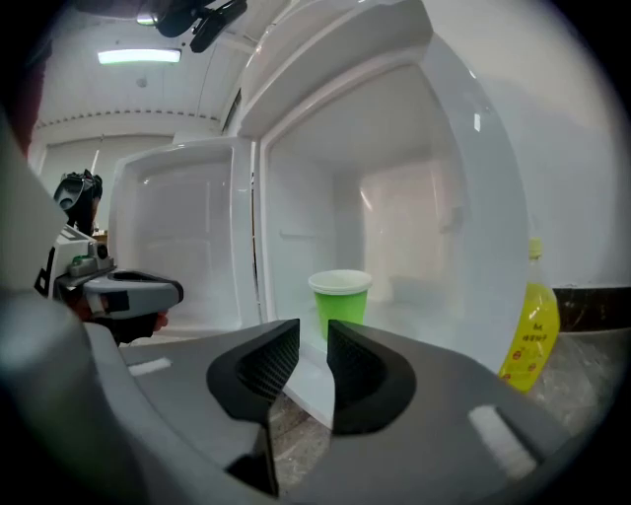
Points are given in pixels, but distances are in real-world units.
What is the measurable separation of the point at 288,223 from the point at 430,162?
0.854 ft

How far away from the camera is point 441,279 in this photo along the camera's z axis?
7.32 inches

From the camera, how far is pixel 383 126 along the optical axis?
0.17 meters

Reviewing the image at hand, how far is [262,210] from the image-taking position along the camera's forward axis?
0.728 feet

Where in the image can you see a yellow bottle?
(532,331)

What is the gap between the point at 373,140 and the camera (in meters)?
0.20

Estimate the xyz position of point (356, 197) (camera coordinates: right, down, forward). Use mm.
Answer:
(91, -100, 289)

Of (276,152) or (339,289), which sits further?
(276,152)

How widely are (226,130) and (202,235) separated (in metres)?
3.81

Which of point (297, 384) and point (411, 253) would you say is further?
point (411, 253)

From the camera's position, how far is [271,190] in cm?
22.4

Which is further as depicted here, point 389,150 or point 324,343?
point 389,150

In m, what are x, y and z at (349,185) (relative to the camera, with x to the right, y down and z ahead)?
(0.080, -0.129, 0.297)

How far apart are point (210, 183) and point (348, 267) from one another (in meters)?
0.32

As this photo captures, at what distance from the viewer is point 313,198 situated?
0.28 m

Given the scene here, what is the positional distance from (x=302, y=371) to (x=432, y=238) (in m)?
0.27

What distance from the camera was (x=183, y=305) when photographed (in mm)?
215

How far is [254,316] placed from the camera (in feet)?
0.72
